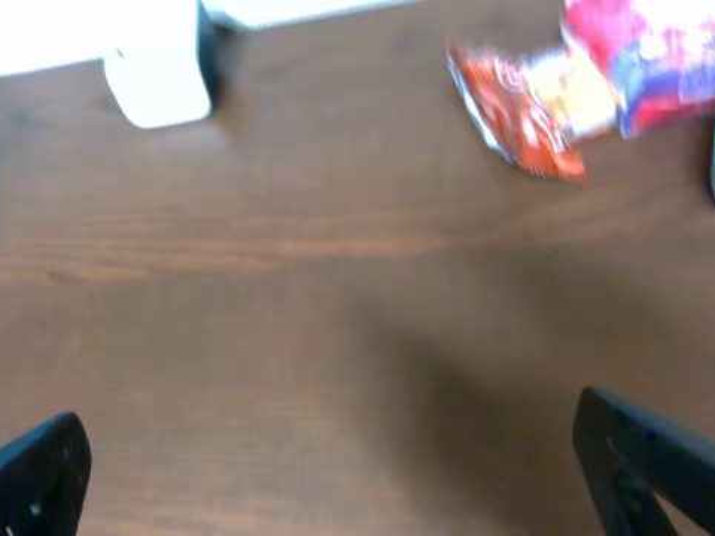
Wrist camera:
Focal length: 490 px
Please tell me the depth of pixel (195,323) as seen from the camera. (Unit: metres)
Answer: Depth: 0.327 metres.
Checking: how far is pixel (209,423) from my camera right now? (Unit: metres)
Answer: 0.284 metres.
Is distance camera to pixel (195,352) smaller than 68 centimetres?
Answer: yep
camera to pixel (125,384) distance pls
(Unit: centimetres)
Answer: The depth is 30.7 centimetres.
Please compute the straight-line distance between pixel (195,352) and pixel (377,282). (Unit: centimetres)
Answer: 13.0 centimetres or so.
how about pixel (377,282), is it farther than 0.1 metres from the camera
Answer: yep
